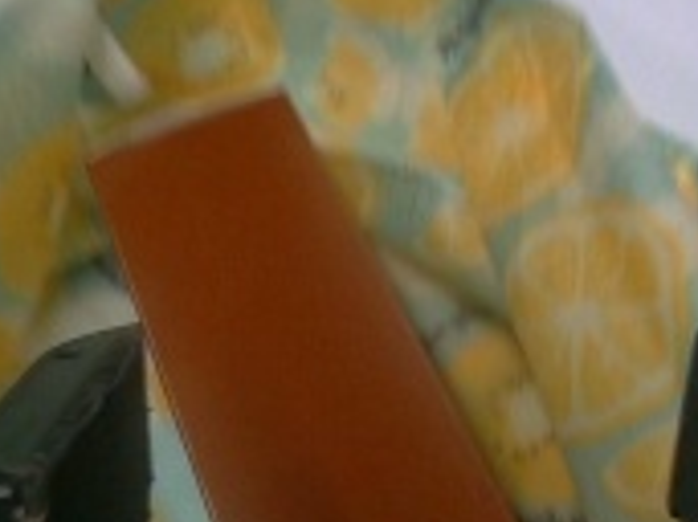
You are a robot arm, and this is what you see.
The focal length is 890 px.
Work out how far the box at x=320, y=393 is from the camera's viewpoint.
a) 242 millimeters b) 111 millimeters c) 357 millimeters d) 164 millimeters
d)

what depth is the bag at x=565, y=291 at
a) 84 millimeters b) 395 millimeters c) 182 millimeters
c)

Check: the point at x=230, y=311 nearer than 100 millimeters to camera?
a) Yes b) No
b)

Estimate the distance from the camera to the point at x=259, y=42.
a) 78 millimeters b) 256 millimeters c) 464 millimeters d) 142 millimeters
b)

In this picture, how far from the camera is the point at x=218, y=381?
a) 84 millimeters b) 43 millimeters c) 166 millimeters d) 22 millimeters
c)

